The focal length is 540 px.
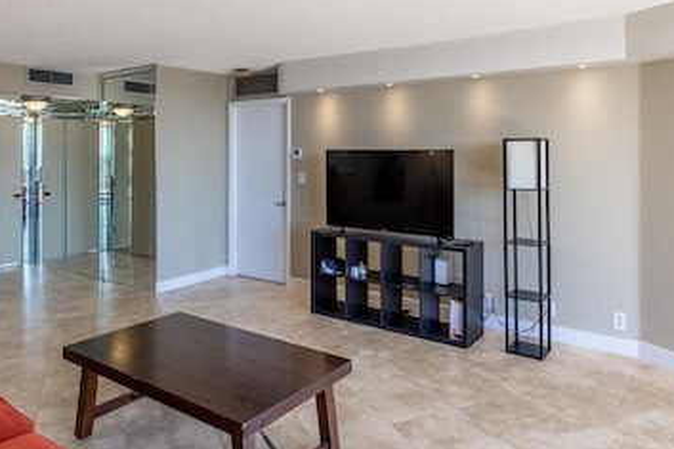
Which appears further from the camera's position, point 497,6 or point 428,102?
point 428,102

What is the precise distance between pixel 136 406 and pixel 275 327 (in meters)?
1.58

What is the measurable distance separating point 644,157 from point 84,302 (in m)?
4.97

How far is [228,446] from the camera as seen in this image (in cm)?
287

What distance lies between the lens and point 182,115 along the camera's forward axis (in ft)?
18.2

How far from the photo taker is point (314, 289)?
5097 mm

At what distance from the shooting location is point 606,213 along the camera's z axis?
164 inches

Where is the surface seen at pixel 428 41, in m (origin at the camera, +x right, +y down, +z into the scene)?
(0.74, -1.50, 4.29)

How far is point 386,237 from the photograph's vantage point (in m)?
4.75

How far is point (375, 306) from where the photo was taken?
5152 mm

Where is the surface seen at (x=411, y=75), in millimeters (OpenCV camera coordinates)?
(637, -1304, 4605)

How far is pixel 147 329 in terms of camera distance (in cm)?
309

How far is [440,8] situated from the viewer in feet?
10.9

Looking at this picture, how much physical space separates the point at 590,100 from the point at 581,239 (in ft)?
3.46

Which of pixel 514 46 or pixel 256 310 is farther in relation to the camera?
pixel 256 310

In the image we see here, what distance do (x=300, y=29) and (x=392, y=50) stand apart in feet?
3.61

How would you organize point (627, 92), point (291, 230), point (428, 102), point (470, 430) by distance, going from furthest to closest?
1. point (291, 230)
2. point (428, 102)
3. point (627, 92)
4. point (470, 430)

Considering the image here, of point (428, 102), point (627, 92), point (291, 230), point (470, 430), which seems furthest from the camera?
point (291, 230)

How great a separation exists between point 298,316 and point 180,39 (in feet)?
8.53

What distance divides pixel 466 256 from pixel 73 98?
4.55 m

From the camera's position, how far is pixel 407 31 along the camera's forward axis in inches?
155

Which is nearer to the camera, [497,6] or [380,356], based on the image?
[497,6]

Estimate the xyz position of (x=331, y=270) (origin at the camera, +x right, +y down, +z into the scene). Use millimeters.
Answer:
(-68, 394, 5057)
